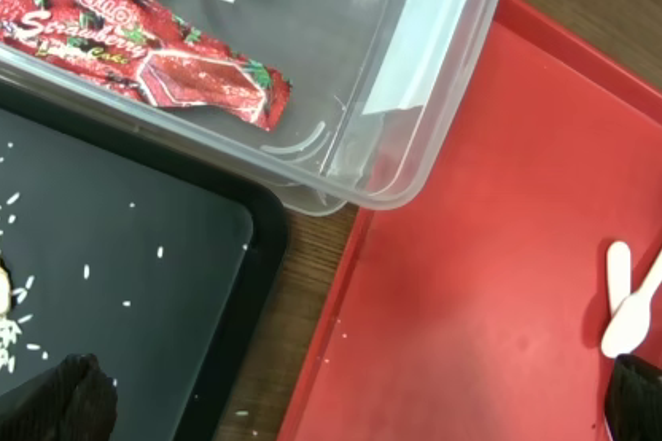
how far to strafe and how far to raise or lower to aim at the red wrapper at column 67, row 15
Roughly is fine. left by 13 centimetres, then up by 4 centimetres
State whether the black tray at column 85, row 167 appears left or right of the gripper. left
Which of the spoon at column 626, row 331 and the red serving tray at column 452, row 386 is closer to the fingertips of the robot arm? the red serving tray
What distance along the pointing axis separates the jaws from the black tray at column 85, row 167? Roughly is fine. roughly 16 centimetres
Distance from the jaw tips to the red wrapper along the approach axis? Roughly is fine. roughly 18 centimetres
